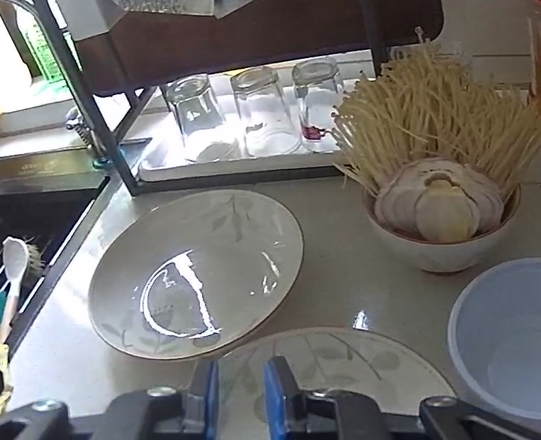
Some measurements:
point <80, 196> camera range (mm) = 633
point <171, 150> vs point <400, 357> depth delta (mm) = 302
point <80, 196> → point <296, 105> length (mm) = 297
depth to point <296, 105> (mm) = 539
closer to camera (point <320, 289> vs point <427, 374>) = point <427, 374>
depth reading for point <430, 30> (mm) = 468
